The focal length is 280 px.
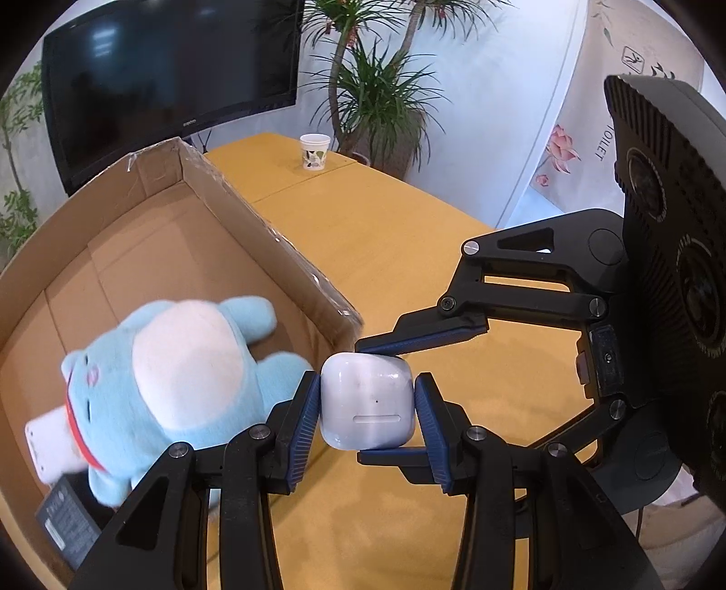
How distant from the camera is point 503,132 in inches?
50.80

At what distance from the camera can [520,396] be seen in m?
0.308

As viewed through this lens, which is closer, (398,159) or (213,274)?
(213,274)

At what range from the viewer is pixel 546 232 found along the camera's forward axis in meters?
0.106

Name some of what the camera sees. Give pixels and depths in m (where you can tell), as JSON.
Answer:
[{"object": "cardboard box", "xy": [272, 241], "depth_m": 0.238}, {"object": "paper cup", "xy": [314, 151], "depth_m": 0.564}, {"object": "table", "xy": [409, 254], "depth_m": 0.449}, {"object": "dark adapter", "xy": [66, 522]}, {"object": "blue plush toy", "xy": [182, 377], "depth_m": 0.155}, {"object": "black monitor", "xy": [173, 77]}]

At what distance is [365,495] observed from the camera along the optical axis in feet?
0.740

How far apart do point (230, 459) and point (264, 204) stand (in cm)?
51.2

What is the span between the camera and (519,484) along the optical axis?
6.1 cm

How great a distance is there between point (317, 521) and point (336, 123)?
1.630 metres

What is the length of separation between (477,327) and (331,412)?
7.2cm

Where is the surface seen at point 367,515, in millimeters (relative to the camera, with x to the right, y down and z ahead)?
(4, 197, 213)

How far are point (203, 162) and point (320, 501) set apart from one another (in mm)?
378

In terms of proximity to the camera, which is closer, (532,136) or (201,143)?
(201,143)

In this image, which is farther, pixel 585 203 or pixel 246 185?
pixel 585 203

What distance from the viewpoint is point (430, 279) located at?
1.376 feet

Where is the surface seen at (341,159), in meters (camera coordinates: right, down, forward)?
(-0.056, -0.384, 0.665)

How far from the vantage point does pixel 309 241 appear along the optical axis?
435 mm

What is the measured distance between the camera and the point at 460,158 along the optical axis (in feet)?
4.994
